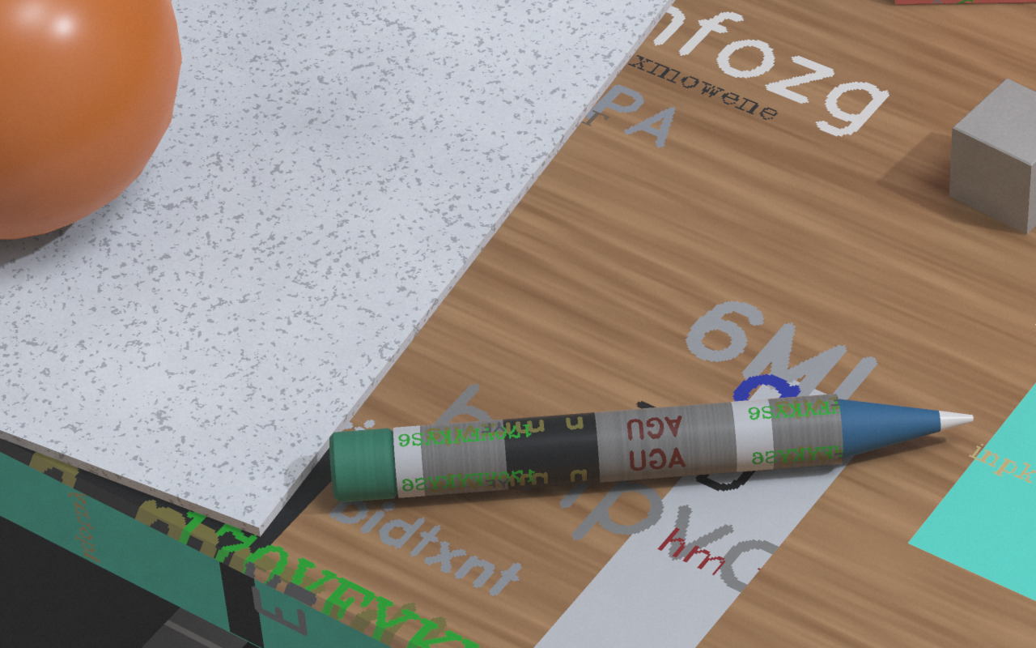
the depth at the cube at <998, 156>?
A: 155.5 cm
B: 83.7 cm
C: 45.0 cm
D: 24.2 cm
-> B: 83.7 cm
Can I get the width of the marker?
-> 1.5 cm.
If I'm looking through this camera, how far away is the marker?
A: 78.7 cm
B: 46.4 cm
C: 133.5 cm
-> A: 78.7 cm
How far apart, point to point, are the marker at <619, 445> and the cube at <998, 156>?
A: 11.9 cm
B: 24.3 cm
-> A: 11.9 cm
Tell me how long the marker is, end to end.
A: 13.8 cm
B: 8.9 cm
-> A: 13.8 cm
